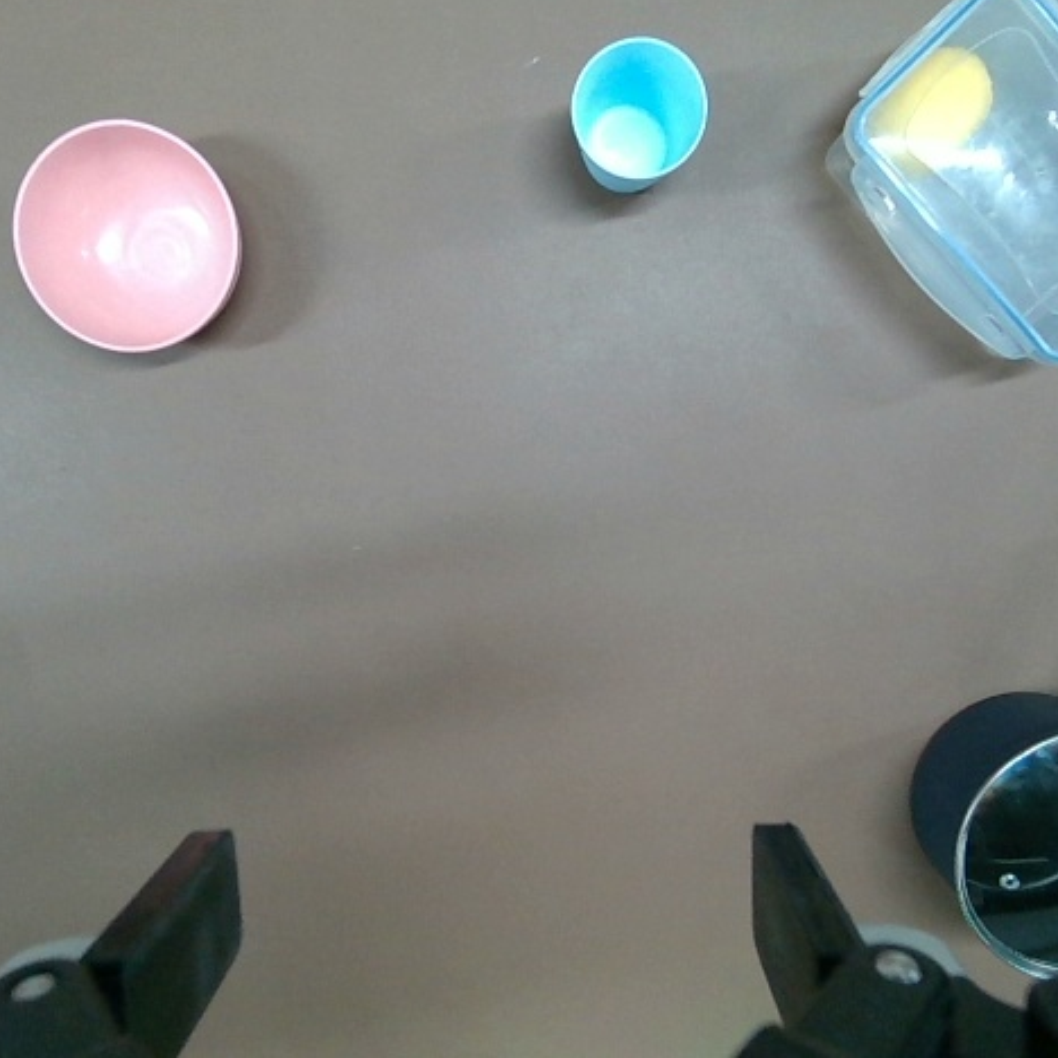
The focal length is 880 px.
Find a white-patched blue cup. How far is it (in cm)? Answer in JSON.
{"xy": [638, 96], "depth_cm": 54.9}
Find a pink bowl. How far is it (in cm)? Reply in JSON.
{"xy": [127, 233], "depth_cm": 56.0}
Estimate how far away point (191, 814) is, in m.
0.628
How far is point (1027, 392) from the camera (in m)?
0.594
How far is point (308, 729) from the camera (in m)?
0.620
